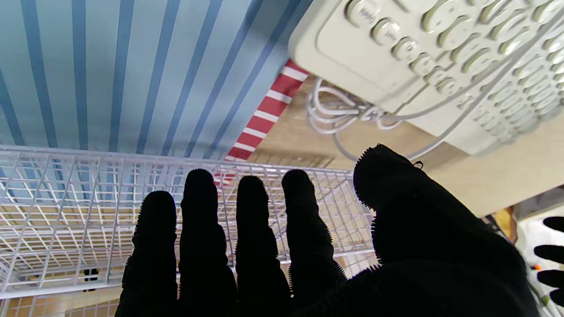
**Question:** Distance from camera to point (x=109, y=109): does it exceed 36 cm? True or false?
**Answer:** false

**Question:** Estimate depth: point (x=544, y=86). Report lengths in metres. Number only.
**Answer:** 0.181

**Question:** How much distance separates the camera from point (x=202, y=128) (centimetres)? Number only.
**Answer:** 18.5

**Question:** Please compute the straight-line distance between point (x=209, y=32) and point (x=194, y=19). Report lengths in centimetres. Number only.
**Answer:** 0.9

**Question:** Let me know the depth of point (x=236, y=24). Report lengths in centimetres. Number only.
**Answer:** 12.6

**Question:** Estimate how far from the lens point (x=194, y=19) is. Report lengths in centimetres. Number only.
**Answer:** 12.0

